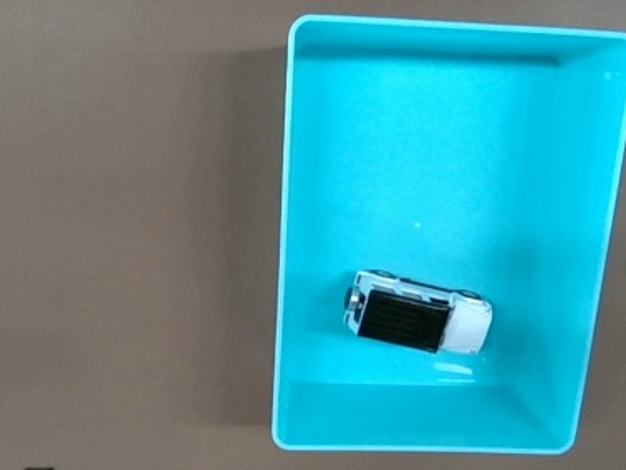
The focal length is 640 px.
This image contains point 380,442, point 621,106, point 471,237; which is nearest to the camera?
point 621,106

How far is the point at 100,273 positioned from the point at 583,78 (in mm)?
381

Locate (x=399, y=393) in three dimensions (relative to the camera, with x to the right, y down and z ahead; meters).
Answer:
(0.070, 0.128, 0.518)

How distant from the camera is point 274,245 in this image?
1.658ft

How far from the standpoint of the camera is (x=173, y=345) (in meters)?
0.52

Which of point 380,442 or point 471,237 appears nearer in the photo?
point 380,442

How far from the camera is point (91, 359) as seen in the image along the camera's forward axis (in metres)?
0.51

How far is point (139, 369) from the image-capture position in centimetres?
51.9

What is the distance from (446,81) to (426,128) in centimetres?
3.7

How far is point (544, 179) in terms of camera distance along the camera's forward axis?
488 mm

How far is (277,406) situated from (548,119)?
0.959ft

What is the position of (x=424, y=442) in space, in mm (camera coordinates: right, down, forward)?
(79, 147, 452)

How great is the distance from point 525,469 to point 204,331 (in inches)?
12.01

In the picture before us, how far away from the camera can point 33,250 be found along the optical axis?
49.4 cm

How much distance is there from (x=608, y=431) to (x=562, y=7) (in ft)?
1.16

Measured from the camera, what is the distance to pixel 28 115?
0.47m

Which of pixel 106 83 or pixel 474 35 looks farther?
pixel 106 83

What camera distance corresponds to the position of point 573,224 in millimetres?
447

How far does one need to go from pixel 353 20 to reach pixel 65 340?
33.2 centimetres

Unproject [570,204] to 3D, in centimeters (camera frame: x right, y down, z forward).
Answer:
(17.8, -2.1, 44.9)

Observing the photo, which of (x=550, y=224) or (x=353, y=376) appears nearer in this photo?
(x=550, y=224)

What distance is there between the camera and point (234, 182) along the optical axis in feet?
1.62

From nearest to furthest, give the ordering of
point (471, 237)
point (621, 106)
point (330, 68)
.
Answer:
point (621, 106) → point (330, 68) → point (471, 237)
